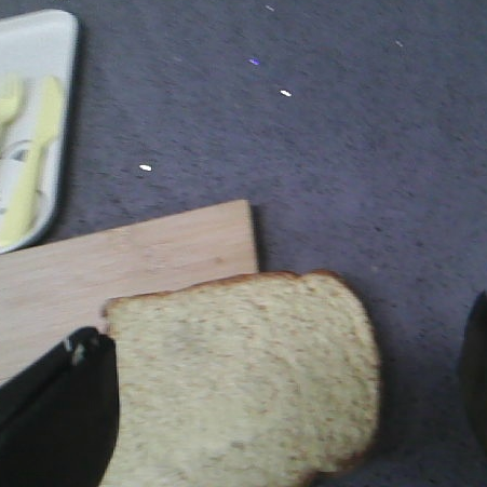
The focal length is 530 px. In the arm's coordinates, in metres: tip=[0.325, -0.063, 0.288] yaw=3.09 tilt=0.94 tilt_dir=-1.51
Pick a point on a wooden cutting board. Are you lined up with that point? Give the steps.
Wooden cutting board: at (4, 308)
Where the gripper would land if lowered straight down: (344, 464)
Error right in the picture: about -0.203 m
Error up in the picture: about 0.098 m
Picture right, in the arm's axes = (cos(yaw), sin(yaw)) = (cos(3.09), sin(3.09)) = (-0.999, 0.052)
Picture up, in the arm's axes = (-sin(yaw), cos(yaw)) = (-0.052, -0.999)
Move = error right * picture right + error up * picture up = -0.203 * (-0.999, 0.052) + 0.098 * (-0.052, -0.999) = (0.198, -0.108) m
New position = tip + move = (0.325, -0.063) + (0.198, -0.108) = (0.523, -0.171) m
Distance to move = sqrt(0.198^2 + (-0.108)^2) = 0.226 m
Lined up (within 0.02 m)? 0.226 >= 0.02, so no
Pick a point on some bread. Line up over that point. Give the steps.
Bread: at (249, 370)
Where the gripper would land if lowered straight down: (344, 464)
Error right in the picture: about -0.044 m
Error up in the picture: about 0.045 m
Picture right, in the arm's axes = (cos(yaw), sin(yaw)) = (cos(3.09), sin(3.09)) = (-0.999, 0.052)
Picture up, in the arm's axes = (-sin(yaw), cos(yaw)) = (-0.052, -0.999)
Move = error right * picture right + error up * picture up = -0.044 * (-0.999, 0.052) + 0.045 * (-0.052, -0.999) = (0.042, -0.047) m
New position = tip + move = (0.325, -0.063) + (0.042, -0.047) = (0.367, -0.110) m
Distance to move = sqrt(0.042^2 + (-0.047)^2) = 0.063 m
Lined up to begin with (within 0.02 m)? 0.063 >= 0.02, so no
